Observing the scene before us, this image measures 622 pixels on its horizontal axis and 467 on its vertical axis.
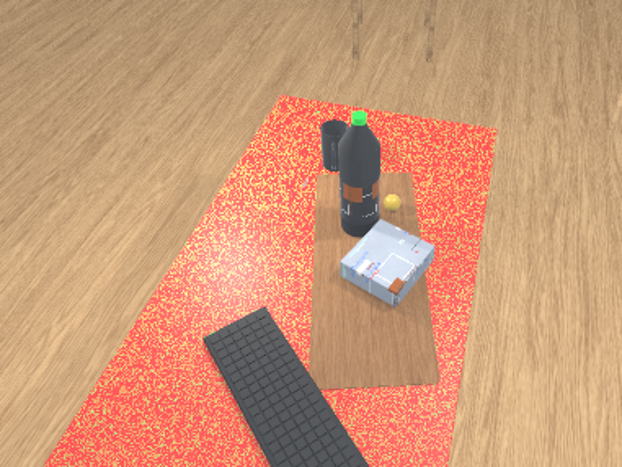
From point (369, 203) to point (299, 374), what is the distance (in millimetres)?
383

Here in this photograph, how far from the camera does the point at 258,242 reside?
1.366 metres

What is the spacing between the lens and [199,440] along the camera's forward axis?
3.529ft

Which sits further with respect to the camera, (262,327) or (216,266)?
(216,266)

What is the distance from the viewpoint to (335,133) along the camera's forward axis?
4.919ft

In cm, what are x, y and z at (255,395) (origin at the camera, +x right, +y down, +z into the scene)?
(-9.3, 28.2, 110.1)

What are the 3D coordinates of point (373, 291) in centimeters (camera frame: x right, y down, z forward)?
(12.9, 11.8, 123.5)

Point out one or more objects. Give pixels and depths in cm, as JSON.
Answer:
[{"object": "keyboard", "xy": [296, 428], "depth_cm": 105.4}, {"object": "box", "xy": [387, 262], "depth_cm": 123.5}, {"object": "bottle", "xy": [359, 177], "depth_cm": 121.4}, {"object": "mug", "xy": [332, 142], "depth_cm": 143.7}]

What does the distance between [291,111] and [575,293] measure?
1114 mm

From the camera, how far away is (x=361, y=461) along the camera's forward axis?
1.009 metres

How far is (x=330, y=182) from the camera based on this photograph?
58.34 inches

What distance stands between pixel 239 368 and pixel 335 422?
206 mm

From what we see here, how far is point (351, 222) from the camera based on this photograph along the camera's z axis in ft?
4.337

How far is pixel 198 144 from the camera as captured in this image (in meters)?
2.578

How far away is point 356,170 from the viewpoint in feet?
3.943

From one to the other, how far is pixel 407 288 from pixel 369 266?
0.089 m
